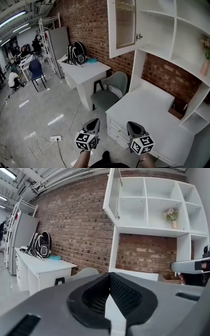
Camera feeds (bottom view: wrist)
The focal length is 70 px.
- Depth of the spot at pixel (127, 264) from the viewer (inches)?
= 35.3
- Looking at this photo, what's the depth of the door @ (115, 189) (inches)?
= 17.8
- From where this photo was taken, how far away is the spot at pixel (158, 215) (inches)?
= 27.7
- I'm checking: the spot at pixel (67, 269) further than 20 inches from the camera?
= Yep
- The spot at pixel (91, 270) to the door @ (115, 189), how far (inches)?
= 37.0
- Tell me the distance between the camera and the spot at pixel (159, 208). I need it in inches.
= 25.4
- What distance is the spot at pixel (91, 270) from the camera at (inches)?
= 38.8
